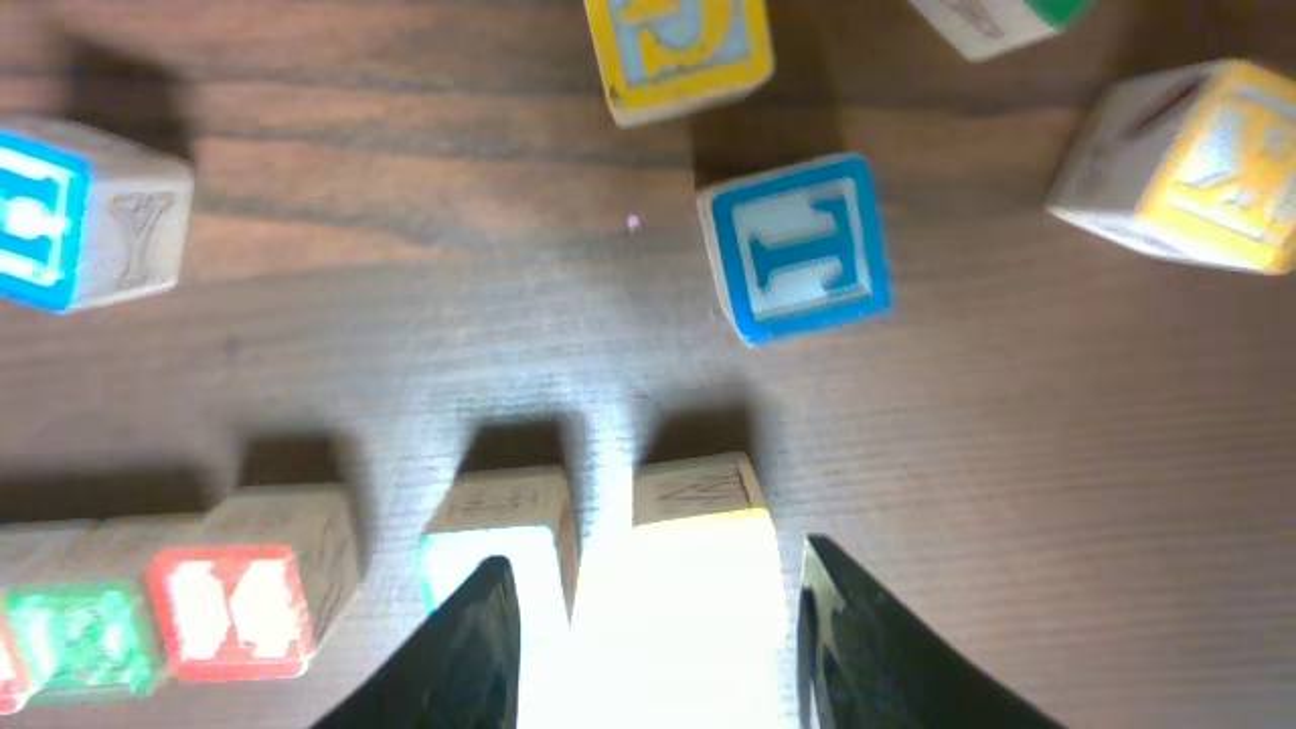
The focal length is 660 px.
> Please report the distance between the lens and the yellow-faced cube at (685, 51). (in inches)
Looks like 4.5 in.
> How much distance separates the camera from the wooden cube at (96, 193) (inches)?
Close to 4.8 in.
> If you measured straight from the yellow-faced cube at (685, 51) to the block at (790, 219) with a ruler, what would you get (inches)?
Roughly 1.4 in in a straight line.
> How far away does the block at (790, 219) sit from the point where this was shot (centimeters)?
12.1 cm from the camera.
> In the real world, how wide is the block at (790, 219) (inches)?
1.2 in wide.
